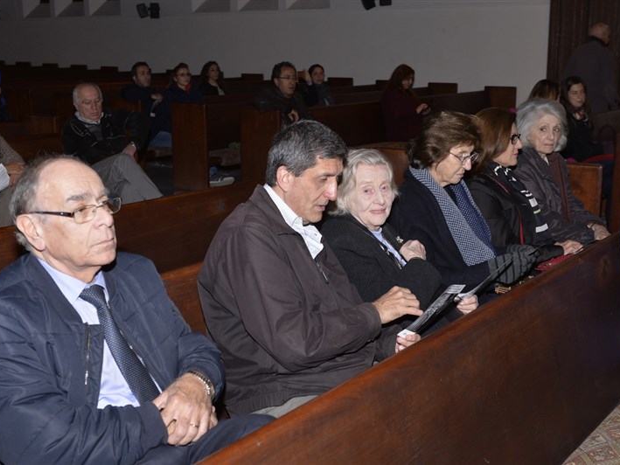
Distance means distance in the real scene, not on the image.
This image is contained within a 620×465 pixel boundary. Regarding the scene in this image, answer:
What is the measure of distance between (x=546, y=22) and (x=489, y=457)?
9.06 meters

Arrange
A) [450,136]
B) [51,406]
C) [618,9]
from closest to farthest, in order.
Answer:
[51,406] < [450,136] < [618,9]

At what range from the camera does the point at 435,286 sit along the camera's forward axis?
238cm

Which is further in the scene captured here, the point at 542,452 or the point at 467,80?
the point at 467,80

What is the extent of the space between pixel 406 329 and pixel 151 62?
13.6 meters

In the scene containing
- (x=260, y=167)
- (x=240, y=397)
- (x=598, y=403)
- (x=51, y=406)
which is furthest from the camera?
(x=260, y=167)

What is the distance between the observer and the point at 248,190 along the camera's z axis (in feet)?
12.3

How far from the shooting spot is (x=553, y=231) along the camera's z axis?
364 cm

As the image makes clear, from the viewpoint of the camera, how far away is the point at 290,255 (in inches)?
81.2

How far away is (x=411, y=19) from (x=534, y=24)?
194 centimetres

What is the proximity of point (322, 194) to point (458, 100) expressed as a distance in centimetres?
655

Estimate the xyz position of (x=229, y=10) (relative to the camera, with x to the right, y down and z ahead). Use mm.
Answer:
(-1468, -4045, 13466)

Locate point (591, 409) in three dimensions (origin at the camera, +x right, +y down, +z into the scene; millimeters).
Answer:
(925, 582, 2427)

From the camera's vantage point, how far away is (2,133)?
5.60 meters

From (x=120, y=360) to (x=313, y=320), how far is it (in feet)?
1.75

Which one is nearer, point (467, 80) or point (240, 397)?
point (240, 397)

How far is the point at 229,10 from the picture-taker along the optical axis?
13.5m

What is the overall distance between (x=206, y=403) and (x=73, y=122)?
3605 millimetres

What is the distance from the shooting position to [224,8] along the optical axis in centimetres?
1356

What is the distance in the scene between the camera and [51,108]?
7.55m

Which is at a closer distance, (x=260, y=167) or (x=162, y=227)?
(x=162, y=227)

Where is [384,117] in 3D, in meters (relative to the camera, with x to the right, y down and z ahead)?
(0.71, -1.10, 7.06)

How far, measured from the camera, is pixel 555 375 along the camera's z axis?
2.19m
